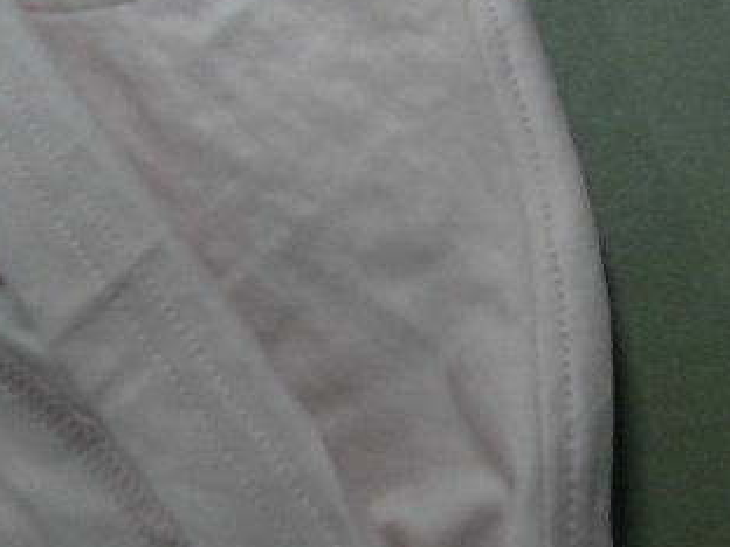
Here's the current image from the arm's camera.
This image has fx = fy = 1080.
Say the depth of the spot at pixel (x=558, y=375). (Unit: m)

0.172 metres

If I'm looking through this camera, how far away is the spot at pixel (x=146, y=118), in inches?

7.7 inches

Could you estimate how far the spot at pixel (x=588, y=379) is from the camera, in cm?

17.2 centimetres

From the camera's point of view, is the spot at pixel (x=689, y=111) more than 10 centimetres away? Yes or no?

yes

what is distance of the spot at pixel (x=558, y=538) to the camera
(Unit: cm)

16.8 centimetres

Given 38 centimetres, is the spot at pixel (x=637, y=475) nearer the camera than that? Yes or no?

yes

